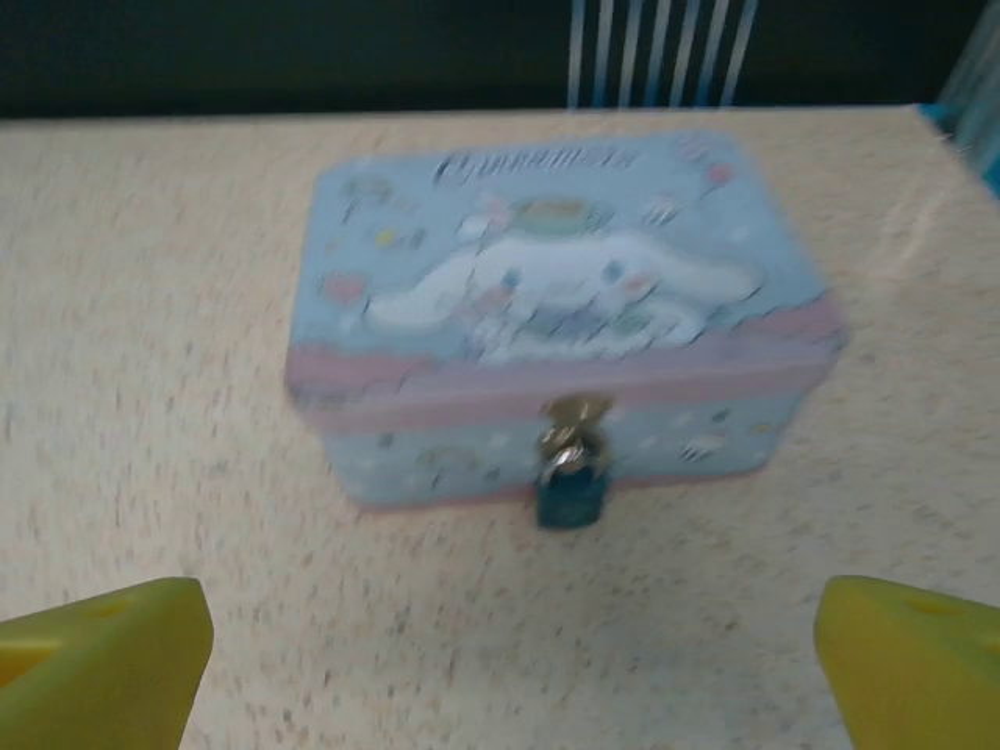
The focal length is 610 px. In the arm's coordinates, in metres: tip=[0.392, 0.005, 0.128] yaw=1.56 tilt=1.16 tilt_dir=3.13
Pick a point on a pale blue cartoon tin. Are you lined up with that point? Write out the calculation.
Pale blue cartoon tin: pixel (547, 299)
Spot straight below the gripper: below the picture
Offset right in the picture ≈ 0.013 m
Offset up in the picture ≈ 0.116 m
Picture right, in the arm's axes = (cos(yaw), sin(yaw)) = (cos(1.56), sin(1.56)) = (0.011, 1.000)
Picture up, in the arm's axes = (-sin(yaw), cos(yaw)) = (-1.000, 0.011)
Move = offset right × picture right + offset up × picture up = 0.013 × (0.011, 1.000) + 0.116 × (-1.000, 0.011) = (-0.116, 0.014) m
Goal = tip + move = (0.392, 0.005) + (-0.116, 0.014) = (0.276, 0.019) m
Distance to move = √((-0.116)² + 0.014²) = 0.117 m
Lined up (within 0.02 m)? 0.117 ≥ 0.02, so no
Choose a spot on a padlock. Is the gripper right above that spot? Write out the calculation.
Padlock: pixel (574, 492)
Spot straight below the gripper: below the picture
Offset right in the picture ≈ 0.021 m
Offset up in the picture ≈ 0.074 m
Picture right, in the arm's axes = (cos(yaw), sin(yaw)) = (cos(1.56), sin(1.56)) = (0.011, 1.000)
Picture up, in the arm's axes = (-sin(yaw), cos(yaw)) = (-1.000, 0.011)
Move = offset right × picture right + offset up × picture up = 0.021 × (0.011, 1.000) + 0.074 × (-1.000, 0.011) = (-0.074, 0.022) m
Goal = tip + move = (0.392, 0.005) + (-0.074, 0.022) = (0.318, 0.027) m
Distance to move = √((-0.074)² + 0.022²) = 0.077 m
Lined up (within 0.02 m)? 0.077 ≥ 0.02, so no
